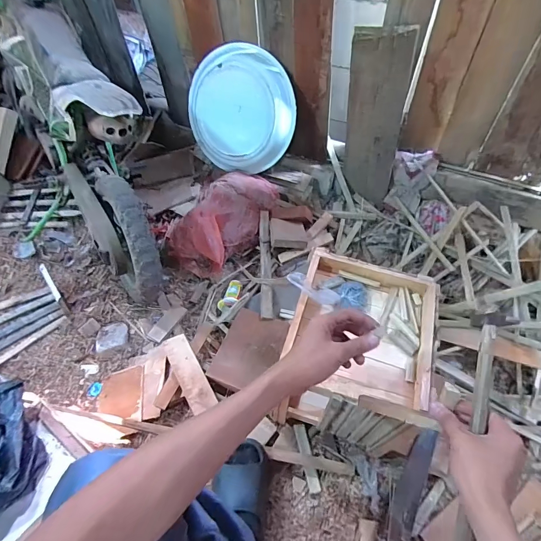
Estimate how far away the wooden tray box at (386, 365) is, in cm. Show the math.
Endpoints: (285, 338), (432, 383)
Physical size ≈ 26.8 cm
Size in the image = √((432 − 285)² + (383 − 338)²) = 154 px
Focal length ≈ 340 px
Distance from the camera = focal length × physical size ÷ size in the image = 340 × 26.8 ÷ 154 = 59.2 cm
